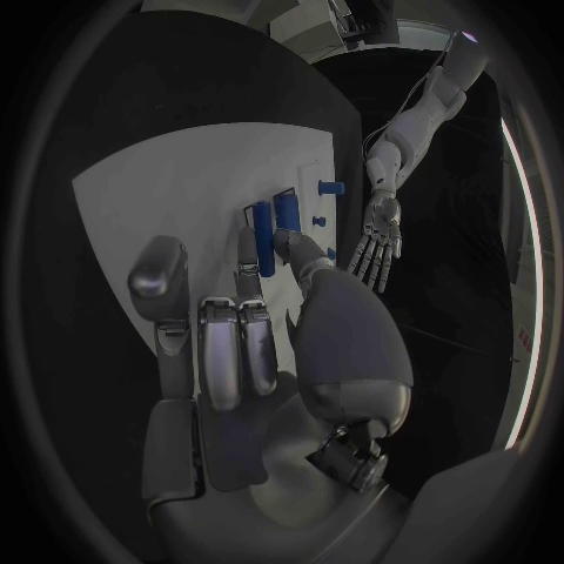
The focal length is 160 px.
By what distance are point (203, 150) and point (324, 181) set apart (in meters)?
0.243

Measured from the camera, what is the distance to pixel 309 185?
0.780ft

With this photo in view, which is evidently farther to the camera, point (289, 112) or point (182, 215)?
point (289, 112)

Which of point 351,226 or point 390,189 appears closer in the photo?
point 390,189

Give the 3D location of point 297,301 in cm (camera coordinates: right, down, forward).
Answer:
(3.5, 2.8, 27.8)

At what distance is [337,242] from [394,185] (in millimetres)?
197

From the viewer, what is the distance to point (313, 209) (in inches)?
10.22

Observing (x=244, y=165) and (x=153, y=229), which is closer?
(x=153, y=229)

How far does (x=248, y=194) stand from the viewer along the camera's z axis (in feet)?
0.513

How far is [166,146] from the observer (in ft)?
0.280

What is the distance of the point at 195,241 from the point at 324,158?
0.922 feet

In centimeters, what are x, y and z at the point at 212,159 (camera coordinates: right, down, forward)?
(-5.9, -8.7, 11.8)

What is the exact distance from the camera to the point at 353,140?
1.381ft

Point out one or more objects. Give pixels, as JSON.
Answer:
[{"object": "blue blocks", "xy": [264, 233]}]

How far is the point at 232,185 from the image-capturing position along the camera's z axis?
0.139 meters

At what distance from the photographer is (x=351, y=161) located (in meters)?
0.431

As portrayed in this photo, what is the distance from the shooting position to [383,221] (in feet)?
1.070

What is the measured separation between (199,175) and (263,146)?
0.087m
